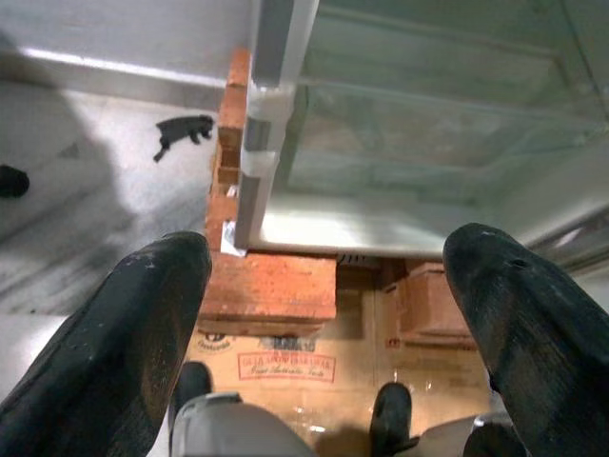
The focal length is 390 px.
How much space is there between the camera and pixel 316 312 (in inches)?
22.35

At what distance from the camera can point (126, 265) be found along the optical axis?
0.073 m

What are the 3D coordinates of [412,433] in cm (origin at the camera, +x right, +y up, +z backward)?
(19.9, -37.6, -71.1)

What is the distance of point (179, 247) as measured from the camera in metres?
0.083

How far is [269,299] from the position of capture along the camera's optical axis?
1.836 ft

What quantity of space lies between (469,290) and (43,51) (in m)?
0.945

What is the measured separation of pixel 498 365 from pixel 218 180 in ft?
2.460

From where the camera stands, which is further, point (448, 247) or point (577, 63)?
point (577, 63)

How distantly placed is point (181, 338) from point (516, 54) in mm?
581

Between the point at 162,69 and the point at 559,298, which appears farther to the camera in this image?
the point at 162,69

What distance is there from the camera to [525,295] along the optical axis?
6.8cm

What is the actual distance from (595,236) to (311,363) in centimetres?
48.8

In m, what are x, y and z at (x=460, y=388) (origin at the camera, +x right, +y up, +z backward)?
(0.307, -0.314, -0.760)

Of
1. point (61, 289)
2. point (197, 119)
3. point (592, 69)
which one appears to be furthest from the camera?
point (197, 119)

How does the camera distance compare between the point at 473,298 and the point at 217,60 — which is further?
the point at 217,60

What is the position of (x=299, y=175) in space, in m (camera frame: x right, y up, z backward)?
(-0.008, 0.076, -0.546)

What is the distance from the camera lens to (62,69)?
0.786m

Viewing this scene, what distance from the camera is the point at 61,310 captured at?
66.1 cm

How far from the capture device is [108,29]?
2.352ft

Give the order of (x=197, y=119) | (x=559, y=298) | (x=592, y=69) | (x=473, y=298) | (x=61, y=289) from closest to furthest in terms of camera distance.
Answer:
(x=559, y=298)
(x=473, y=298)
(x=592, y=69)
(x=61, y=289)
(x=197, y=119)

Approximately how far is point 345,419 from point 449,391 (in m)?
0.219

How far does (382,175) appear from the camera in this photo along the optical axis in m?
0.555

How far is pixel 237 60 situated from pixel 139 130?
27.5cm
